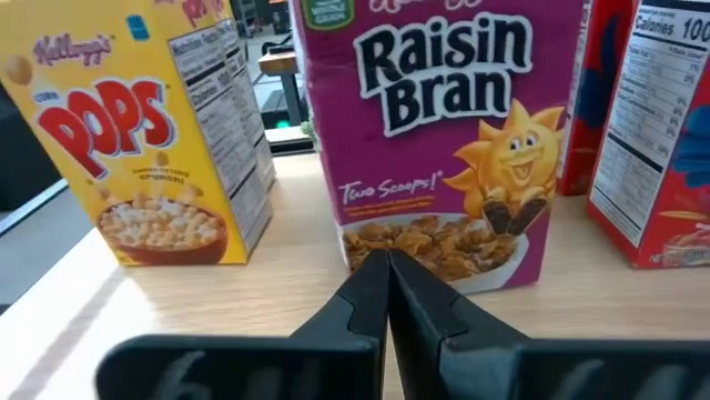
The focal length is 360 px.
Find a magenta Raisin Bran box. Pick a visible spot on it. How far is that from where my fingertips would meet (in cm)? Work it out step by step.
Where the fingertips would meet: at (390, 266), depth: about 11.0 cm
Magenta Raisin Bran box: at (445, 132), depth: about 10.5 cm
Ahead = object depth - fingertip depth = 10.5 - 11.0 = -0.5 cm
Right of the fingertips: about 1.6 cm
Down from the fingertips: about -4.0 cm
Distance = sqrt(ahead^2 + right^2 + down^2) = sqrt((-0.5)^2 + 1.6^2 + (-4.0)^2) = 4.3 cm
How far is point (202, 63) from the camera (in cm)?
14.3
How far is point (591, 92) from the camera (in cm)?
16.0
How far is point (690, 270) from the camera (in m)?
0.142
